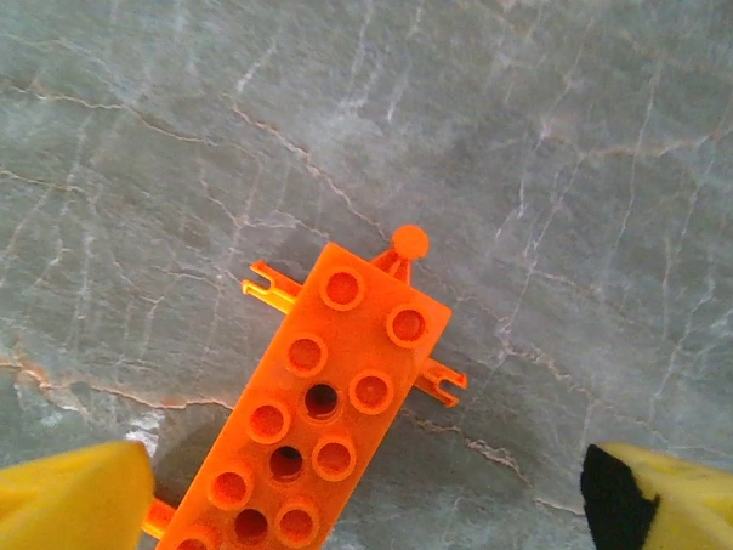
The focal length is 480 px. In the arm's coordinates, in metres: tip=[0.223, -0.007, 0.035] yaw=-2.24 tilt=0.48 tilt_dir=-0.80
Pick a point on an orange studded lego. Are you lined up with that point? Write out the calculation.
Orange studded lego: pixel (347, 355)
Spot straight below the gripper: (357, 456)
Offset right in the picture ≈ -0.002 m
Offset up in the picture ≈ 0.022 m
Picture right, in the arm's axes = (cos(yaw), sin(yaw)) = (cos(-2.24), sin(-2.24)) = (-0.620, -0.784)
Picture up, in the arm's axes = (-sin(yaw), cos(yaw)) = (0.784, -0.620)
Move = offset right × picture right + offset up × picture up = -0.002 × (-0.620, -0.784) + 0.022 × (0.784, -0.620) = (0.018, -0.012) m
Target = tip + move = (0.223, -0.007) + (0.018, -0.012) = (0.241, -0.019) m
Length of the move = √(0.018² + (-0.012)²) = 0.022 m
Lined up (within 0.02 m)? 0.022 ≥ 0.02, so no
